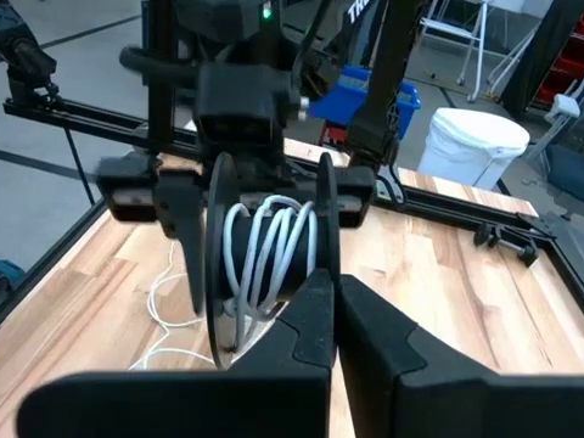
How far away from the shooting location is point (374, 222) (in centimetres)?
66.4

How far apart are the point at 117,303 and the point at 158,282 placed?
51 millimetres

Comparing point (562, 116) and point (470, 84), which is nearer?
point (562, 116)

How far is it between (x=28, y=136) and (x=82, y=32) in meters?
1.728

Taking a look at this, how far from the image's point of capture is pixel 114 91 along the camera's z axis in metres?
2.526

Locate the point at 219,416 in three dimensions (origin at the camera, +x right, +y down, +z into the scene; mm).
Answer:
(-7, 18, 36)

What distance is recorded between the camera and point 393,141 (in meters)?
0.644

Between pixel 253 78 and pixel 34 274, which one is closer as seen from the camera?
pixel 253 78

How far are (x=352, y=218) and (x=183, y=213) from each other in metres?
0.121

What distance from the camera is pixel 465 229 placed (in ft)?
2.312

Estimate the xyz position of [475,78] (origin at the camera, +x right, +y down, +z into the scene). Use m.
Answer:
(2.091, -1.604, 4.448)

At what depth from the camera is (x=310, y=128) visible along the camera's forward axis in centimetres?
270.2

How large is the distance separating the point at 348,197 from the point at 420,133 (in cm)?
299.6

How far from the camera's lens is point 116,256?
0.484 metres

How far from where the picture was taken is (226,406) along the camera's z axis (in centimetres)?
3.5

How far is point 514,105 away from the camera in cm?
371.3

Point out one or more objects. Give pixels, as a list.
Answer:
- black reel (265, 260)

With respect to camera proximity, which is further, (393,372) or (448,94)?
(448,94)
